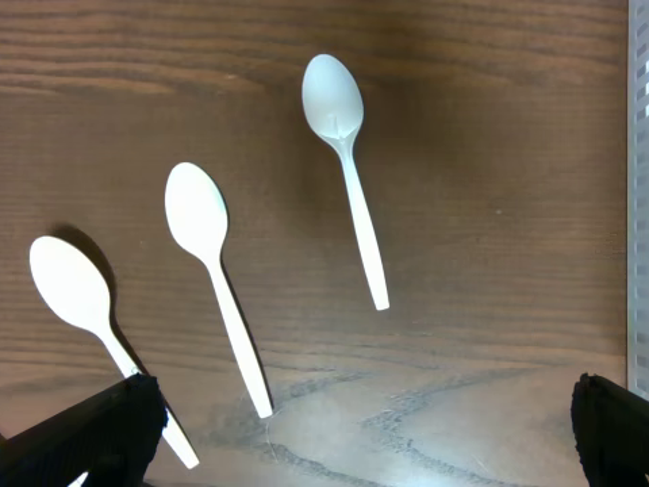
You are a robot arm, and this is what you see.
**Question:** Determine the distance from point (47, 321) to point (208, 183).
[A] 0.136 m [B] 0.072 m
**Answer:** A

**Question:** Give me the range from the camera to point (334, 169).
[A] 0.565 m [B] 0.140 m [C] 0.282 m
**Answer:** C

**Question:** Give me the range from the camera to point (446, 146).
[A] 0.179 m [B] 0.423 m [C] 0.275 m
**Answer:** C

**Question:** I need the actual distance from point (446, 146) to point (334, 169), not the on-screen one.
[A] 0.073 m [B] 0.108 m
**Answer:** A

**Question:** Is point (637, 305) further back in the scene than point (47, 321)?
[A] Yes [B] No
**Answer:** B

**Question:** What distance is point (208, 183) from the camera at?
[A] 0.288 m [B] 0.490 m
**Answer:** A

